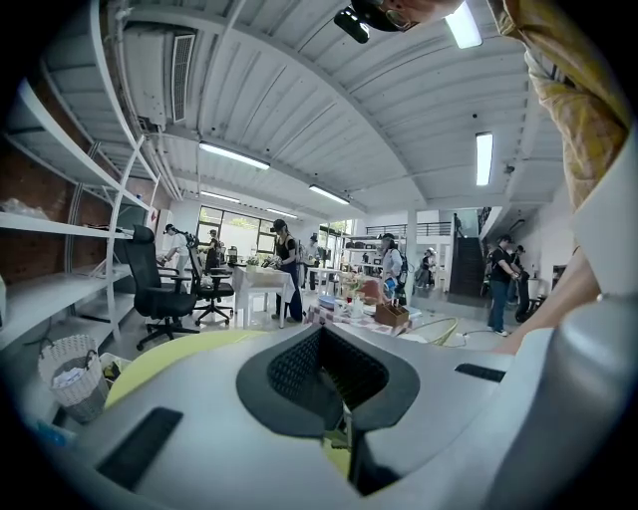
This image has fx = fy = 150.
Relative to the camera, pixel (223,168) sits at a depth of 3.18 metres.
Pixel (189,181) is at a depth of 3.51 metres.
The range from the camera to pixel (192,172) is 3.25 metres.
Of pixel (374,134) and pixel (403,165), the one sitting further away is pixel (403,165).
